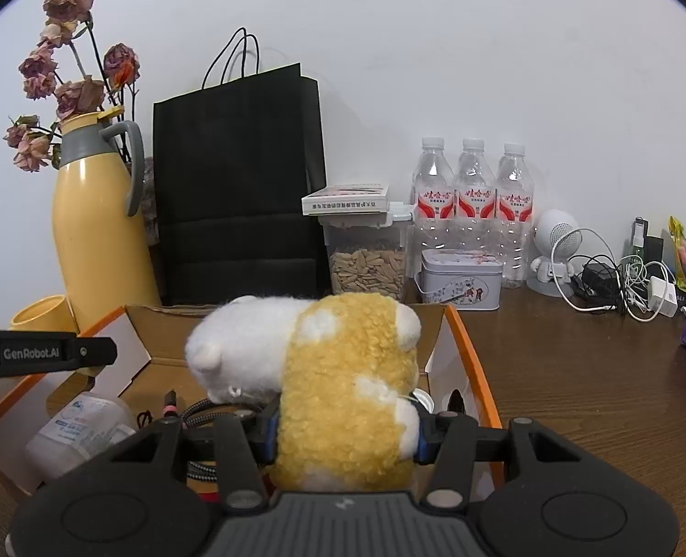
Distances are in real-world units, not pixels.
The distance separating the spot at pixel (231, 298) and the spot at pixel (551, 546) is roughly 49.0 centimeters.
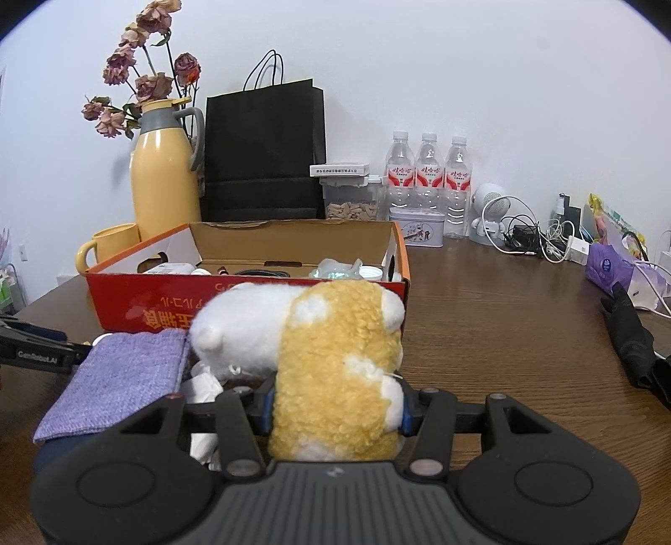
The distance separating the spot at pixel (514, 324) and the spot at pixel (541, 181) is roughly 50.3 centimeters.
